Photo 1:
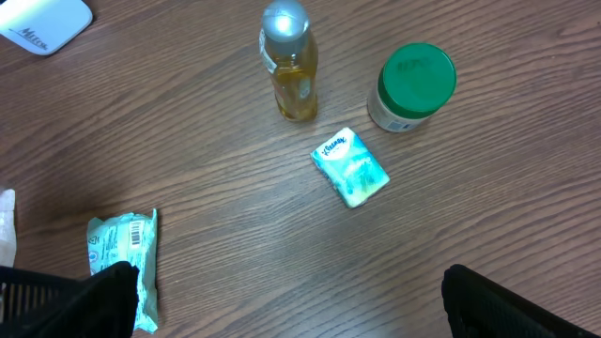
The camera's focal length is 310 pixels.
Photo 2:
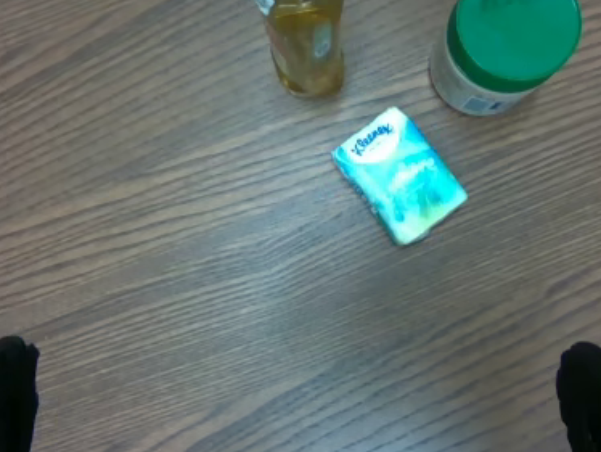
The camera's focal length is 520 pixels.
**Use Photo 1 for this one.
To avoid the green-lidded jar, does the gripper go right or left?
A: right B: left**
B: left

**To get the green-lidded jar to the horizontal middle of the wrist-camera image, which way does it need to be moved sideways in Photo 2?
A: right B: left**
B: left

